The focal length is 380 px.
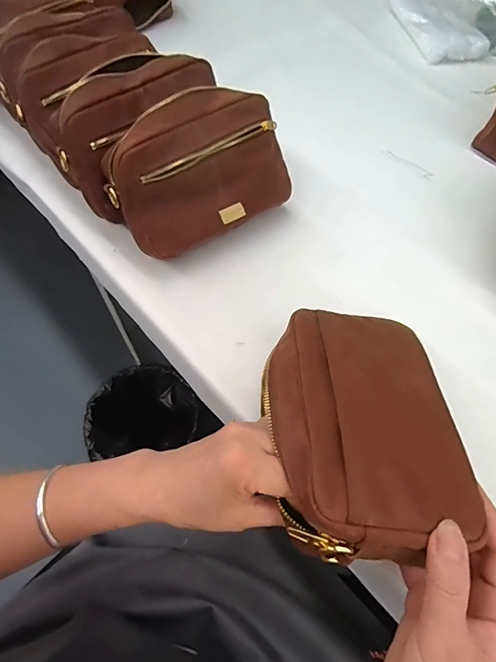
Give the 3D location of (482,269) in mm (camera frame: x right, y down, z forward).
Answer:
(286, -75, 461)

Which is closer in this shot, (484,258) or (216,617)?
(216,617)

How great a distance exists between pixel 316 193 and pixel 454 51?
0.504 metres

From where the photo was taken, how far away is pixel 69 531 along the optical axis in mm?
266

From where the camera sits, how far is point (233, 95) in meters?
0.381

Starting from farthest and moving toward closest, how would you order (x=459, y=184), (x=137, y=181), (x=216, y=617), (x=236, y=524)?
(x=459, y=184) > (x=216, y=617) > (x=137, y=181) > (x=236, y=524)

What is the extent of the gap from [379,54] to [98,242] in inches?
29.04

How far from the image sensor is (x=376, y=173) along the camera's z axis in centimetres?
51.4

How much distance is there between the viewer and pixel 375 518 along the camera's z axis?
0.214 metres

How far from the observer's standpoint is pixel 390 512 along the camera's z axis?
21.6cm

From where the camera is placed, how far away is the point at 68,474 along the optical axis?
28.1cm

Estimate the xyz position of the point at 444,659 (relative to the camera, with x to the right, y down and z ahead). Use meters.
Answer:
(0.101, 0.168, 0.193)

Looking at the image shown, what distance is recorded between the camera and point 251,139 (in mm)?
389

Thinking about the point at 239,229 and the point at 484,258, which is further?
the point at 484,258

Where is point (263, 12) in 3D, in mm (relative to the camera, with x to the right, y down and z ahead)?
(34, -696, 826)

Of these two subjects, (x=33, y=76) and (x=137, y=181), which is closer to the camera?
(x=137, y=181)

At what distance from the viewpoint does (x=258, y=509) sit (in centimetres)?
25.6

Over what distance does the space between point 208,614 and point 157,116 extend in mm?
490

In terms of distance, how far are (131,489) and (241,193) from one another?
300 millimetres

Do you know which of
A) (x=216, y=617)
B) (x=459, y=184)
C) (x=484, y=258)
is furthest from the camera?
(x=459, y=184)

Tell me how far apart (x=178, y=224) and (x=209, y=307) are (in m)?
0.092

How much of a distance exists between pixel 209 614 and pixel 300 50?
3.056ft

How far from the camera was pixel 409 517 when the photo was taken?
0.714ft
